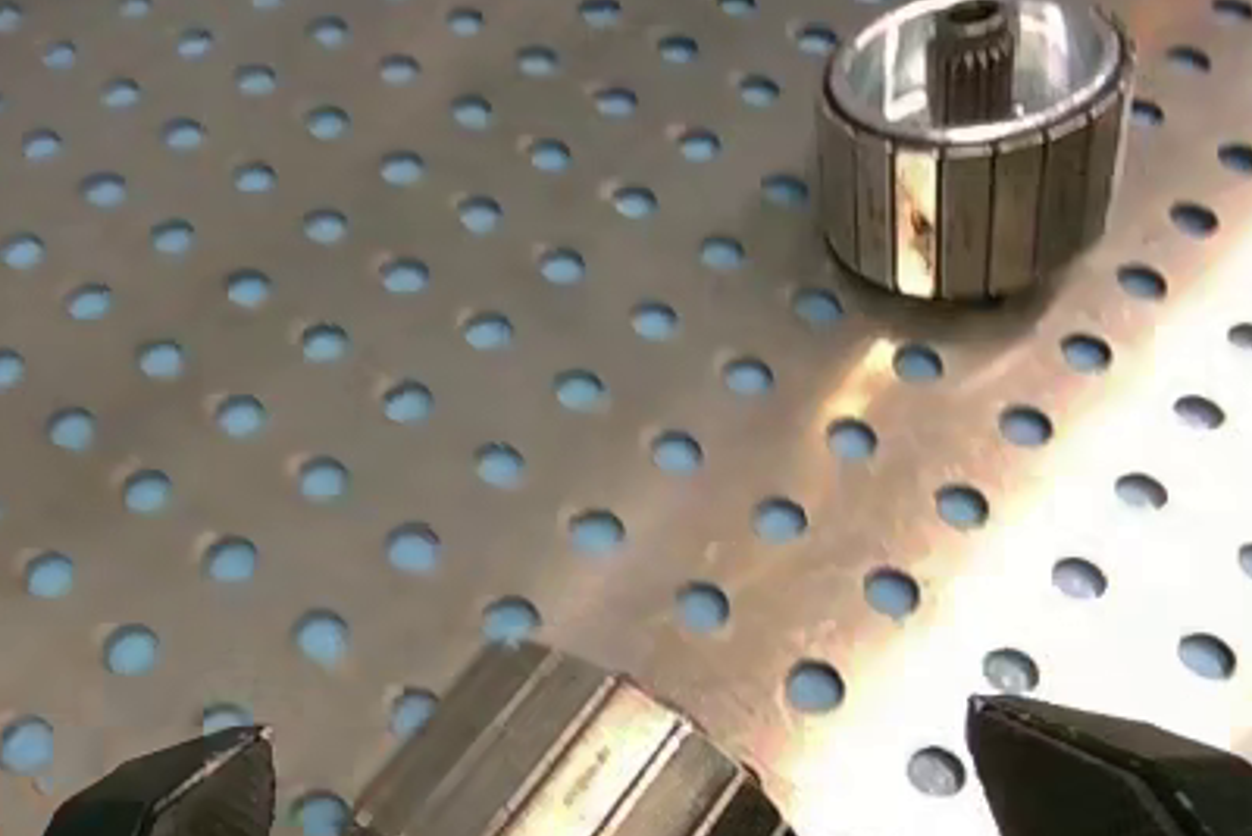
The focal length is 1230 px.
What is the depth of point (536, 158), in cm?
17.7
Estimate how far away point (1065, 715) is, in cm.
10.2
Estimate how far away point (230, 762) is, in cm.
10.1
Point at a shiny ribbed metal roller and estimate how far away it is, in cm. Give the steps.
Pixel: (974, 108)
Endpoints: (819, 122), (1119, 166)
Size in pixels = √((1119 - 819)² + (166 - 122)²) = 303 px
Physical size ≈ 3.6 cm
Depth = focal length × physical size / size in pixels = 1230 × 3.6 / 303 = 14.6 cm
